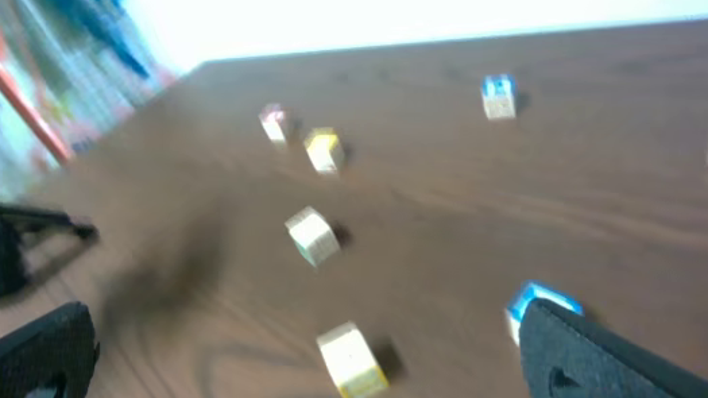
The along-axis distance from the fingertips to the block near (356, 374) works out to 0.13 m.
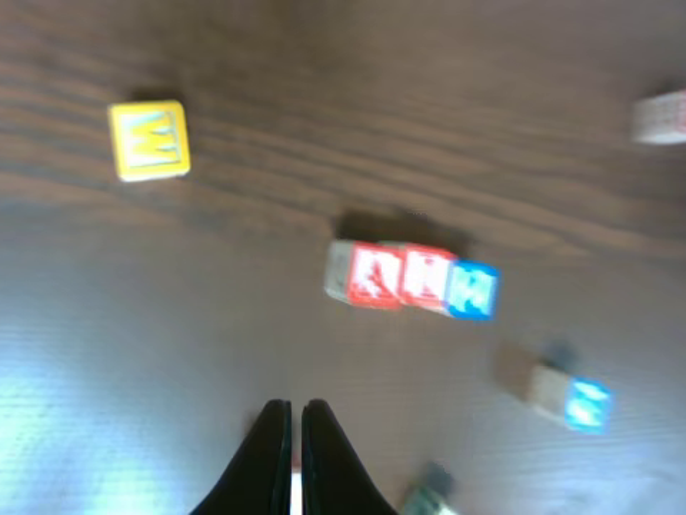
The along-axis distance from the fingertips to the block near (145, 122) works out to 0.13 m.
